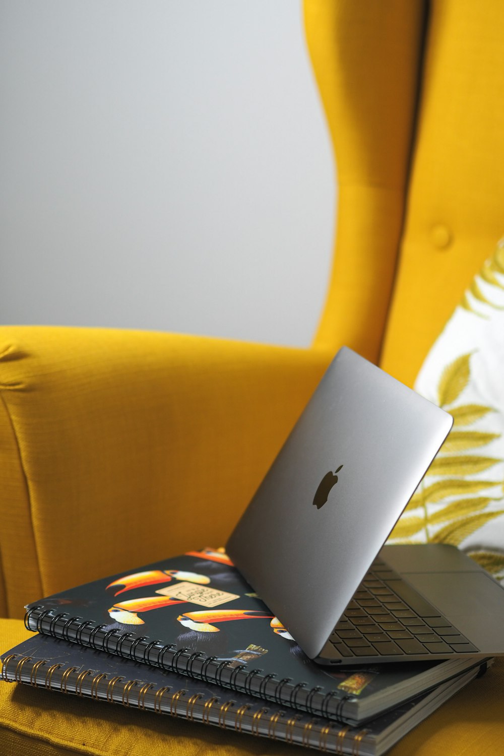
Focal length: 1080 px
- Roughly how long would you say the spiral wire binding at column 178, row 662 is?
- 8 inches
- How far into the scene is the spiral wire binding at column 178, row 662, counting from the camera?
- 27 inches
